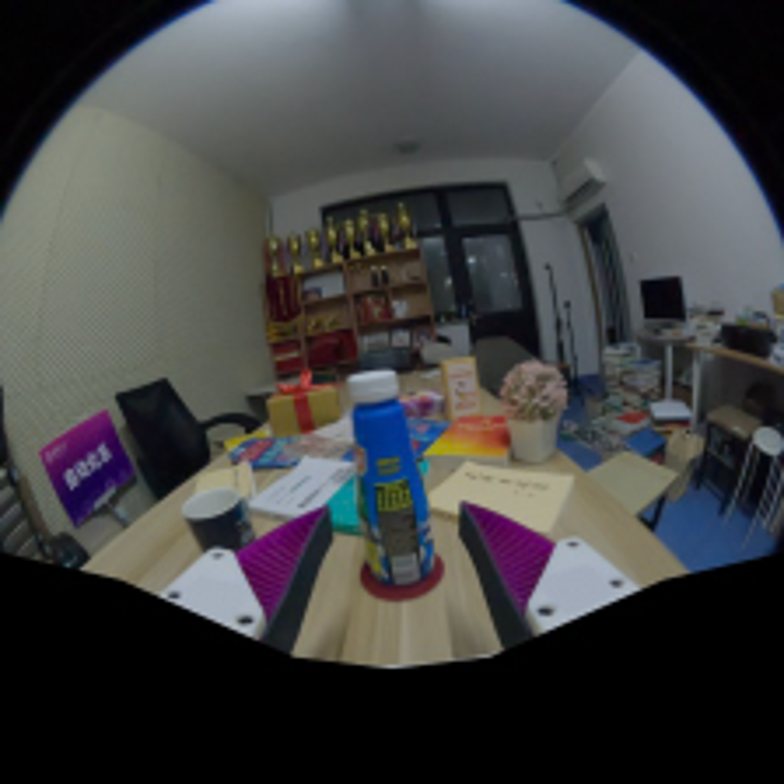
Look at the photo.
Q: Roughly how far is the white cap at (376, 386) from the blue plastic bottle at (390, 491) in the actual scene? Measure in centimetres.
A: 8.6
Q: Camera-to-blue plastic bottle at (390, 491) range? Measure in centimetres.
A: 23.9
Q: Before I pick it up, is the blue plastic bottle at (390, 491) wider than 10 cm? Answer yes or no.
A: no
